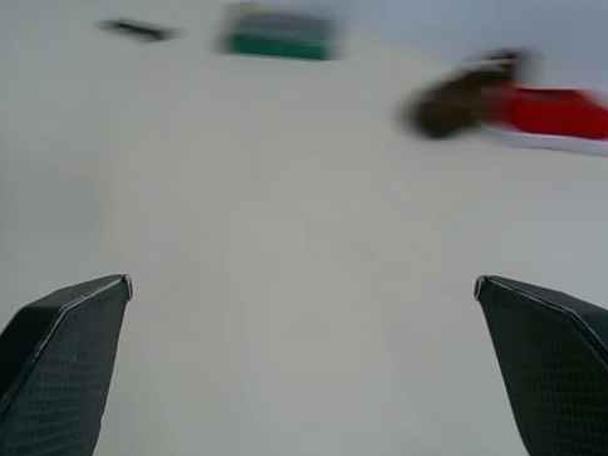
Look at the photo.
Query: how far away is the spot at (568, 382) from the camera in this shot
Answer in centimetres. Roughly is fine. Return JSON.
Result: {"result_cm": 7}
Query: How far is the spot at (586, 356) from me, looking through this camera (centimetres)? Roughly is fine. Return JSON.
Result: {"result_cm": 7}
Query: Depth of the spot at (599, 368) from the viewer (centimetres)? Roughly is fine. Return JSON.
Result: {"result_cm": 7}
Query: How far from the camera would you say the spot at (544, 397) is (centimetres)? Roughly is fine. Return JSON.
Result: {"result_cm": 8}
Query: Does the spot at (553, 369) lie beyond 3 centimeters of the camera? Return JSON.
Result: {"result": true}
